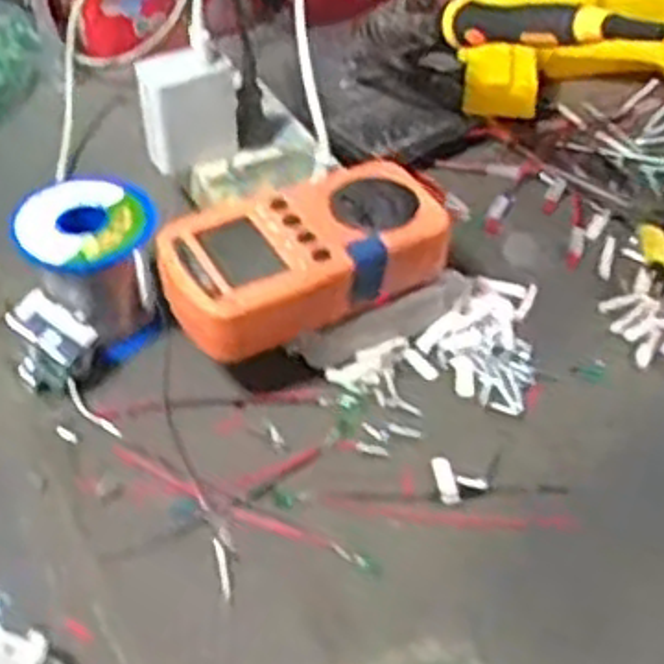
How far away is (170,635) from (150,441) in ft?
0.304

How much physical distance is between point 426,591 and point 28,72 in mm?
427

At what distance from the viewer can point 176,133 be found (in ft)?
1.792

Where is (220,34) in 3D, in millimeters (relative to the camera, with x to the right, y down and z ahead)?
(-76, -203, 696)

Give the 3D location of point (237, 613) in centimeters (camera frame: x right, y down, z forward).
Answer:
(-3.7, 10.7, 40.8)

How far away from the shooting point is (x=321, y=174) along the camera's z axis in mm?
506

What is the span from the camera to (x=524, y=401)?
48.6cm

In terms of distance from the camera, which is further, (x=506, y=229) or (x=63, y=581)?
(x=506, y=229)

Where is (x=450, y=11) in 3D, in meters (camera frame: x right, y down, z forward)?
(0.060, -0.162, 0.518)

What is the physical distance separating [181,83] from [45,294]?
132 millimetres

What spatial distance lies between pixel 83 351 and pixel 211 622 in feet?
0.463

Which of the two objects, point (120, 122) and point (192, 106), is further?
point (120, 122)

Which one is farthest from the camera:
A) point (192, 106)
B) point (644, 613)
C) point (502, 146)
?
point (502, 146)

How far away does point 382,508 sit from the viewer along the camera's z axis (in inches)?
17.42

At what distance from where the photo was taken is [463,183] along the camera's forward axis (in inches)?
23.99

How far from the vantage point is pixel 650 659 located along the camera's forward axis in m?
0.395

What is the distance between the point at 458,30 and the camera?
52.7 cm

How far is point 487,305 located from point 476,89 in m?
0.159

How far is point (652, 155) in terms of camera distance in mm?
619

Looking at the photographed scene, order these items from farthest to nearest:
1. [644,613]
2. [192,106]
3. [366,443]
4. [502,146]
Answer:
[502,146] > [192,106] > [366,443] > [644,613]

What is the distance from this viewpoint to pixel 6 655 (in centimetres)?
36.0

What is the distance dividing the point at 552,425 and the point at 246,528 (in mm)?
147

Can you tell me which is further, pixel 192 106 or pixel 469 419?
pixel 192 106
